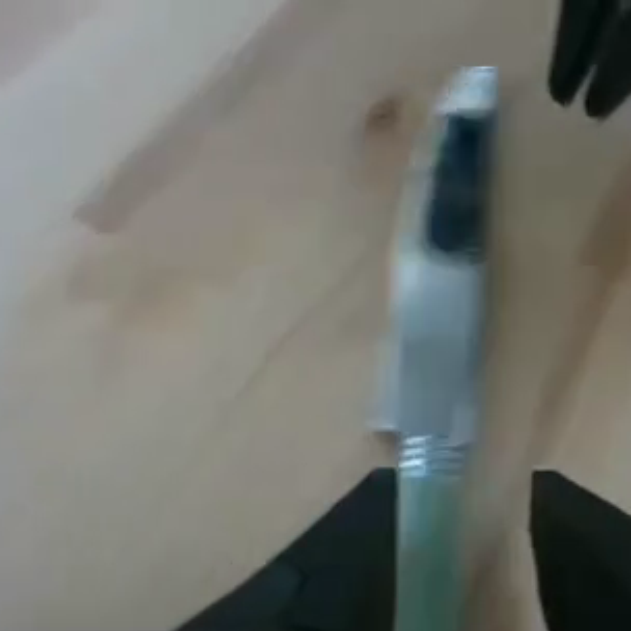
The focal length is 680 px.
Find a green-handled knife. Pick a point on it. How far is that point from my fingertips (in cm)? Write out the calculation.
Where the fingertips would meet: pixel (466, 498), depth ≈ 11.0 cm
Green-handled knife: pixel (432, 376), depth ≈ 13.6 cm
Forward = object depth - fingertip depth = 13.6 - 11.0 = 2.6 cm
Right of the fingertips ≈ -0.4 cm
Down from the fingertips ≈ -2.0 cm
Total distance = sqrt(forward^2 + right^2 + down^2) = sqrt(2.6^2 + (-0.4)^2 + (-2.0)^2) = 3.3 cm
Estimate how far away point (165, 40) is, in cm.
18.8
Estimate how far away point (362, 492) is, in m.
0.09
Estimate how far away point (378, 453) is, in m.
0.13
